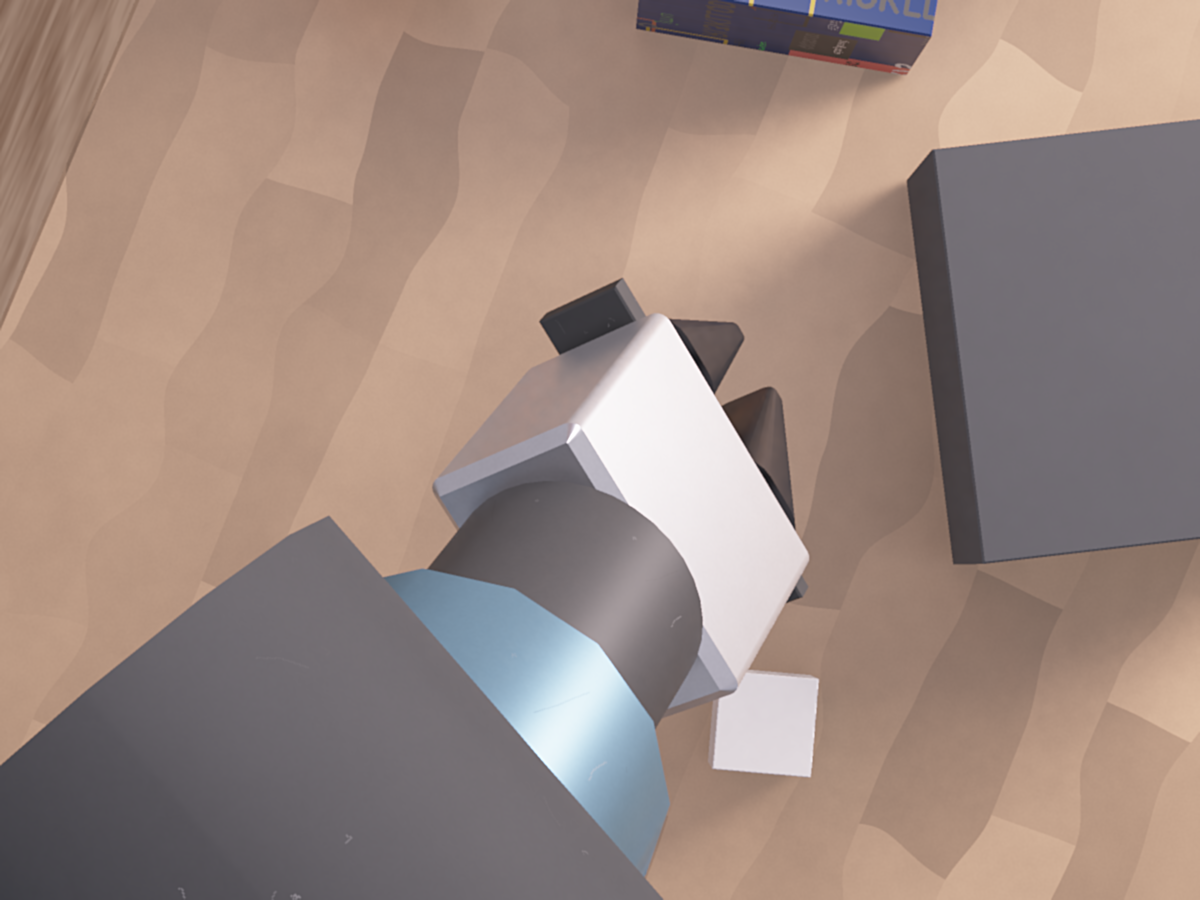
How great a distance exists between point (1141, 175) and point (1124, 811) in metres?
0.246

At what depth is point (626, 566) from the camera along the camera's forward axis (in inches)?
20.66

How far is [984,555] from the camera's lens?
3.004 ft

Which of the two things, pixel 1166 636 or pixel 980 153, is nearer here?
pixel 980 153

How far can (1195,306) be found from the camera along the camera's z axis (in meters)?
0.920

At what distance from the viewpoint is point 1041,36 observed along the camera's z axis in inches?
39.38

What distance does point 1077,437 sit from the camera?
0.918m

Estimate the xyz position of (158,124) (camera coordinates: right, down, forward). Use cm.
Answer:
(-17.1, -12.6, 99.7)

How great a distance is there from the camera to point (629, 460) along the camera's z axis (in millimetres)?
553

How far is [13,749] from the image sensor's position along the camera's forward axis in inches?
38.78

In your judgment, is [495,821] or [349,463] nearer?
[495,821]

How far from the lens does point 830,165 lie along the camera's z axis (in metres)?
0.997

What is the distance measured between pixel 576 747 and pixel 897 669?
1.765 feet

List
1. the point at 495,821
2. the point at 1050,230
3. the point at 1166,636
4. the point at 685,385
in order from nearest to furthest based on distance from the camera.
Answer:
the point at 495,821, the point at 685,385, the point at 1050,230, the point at 1166,636

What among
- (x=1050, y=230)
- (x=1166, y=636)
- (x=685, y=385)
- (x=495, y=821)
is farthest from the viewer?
(x=1166, y=636)

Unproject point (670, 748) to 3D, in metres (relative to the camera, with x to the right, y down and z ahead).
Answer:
(0.027, 0.115, 0.987)

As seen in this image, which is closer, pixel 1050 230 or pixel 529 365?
pixel 1050 230

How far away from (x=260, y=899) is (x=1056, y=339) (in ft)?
1.889

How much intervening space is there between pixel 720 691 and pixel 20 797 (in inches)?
7.81

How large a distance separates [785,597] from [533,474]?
7.5 cm

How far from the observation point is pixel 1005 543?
916 millimetres

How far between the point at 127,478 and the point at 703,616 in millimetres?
480

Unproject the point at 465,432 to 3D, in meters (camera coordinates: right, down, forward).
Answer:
(-0.052, -0.007, 0.992)
